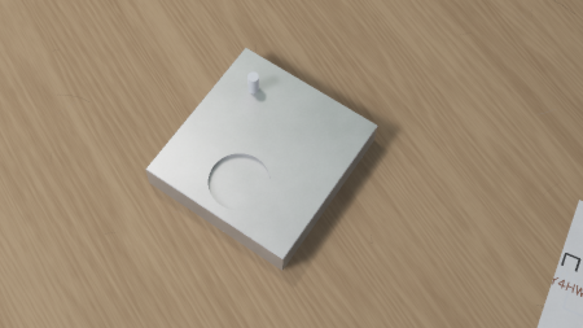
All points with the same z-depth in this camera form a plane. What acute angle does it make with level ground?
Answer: 25 deg.
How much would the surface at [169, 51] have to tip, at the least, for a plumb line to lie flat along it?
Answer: 90 deg.
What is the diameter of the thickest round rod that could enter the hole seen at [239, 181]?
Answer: 0.04m.
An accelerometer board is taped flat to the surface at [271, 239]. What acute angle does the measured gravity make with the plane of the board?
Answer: 90 deg.
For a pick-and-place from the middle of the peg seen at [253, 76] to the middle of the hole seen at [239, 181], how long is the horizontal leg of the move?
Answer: 0.07m.
